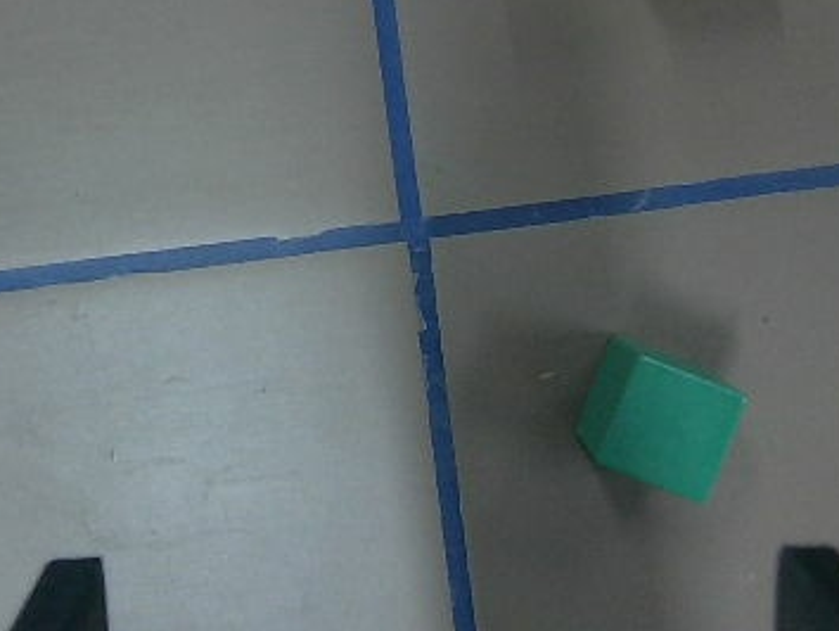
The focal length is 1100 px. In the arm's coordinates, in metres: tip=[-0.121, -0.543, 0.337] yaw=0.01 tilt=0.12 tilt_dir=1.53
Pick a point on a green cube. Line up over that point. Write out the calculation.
Green cube: pixel (660, 421)
Spot straight below the gripper: (377, 309)
Error right in the picture ≈ 0.115 m
Error up in the picture ≈ -0.043 m
Picture right, in the arm's axes = (cos(yaw), sin(yaw)) = (cos(0.01), sin(0.01)) = (1.000, 0.010)
Picture up, in the arm's axes = (-sin(yaw), cos(yaw)) = (-0.010, 1.000)
Move = error right × picture right + error up × picture up = 0.115 × (1.000, 0.010) + (-0.043) × (-0.010, 1.000) = (0.115, -0.042) m
New position = tip + move = (-0.121, -0.543) + (0.115, -0.042) = (-0.006, -0.585) m
Distance to move = √(0.115² + (-0.042)²) = 0.122 m
Lined up to begin with (within 0.02 m)? 0.122 ≥ 0.02, so no
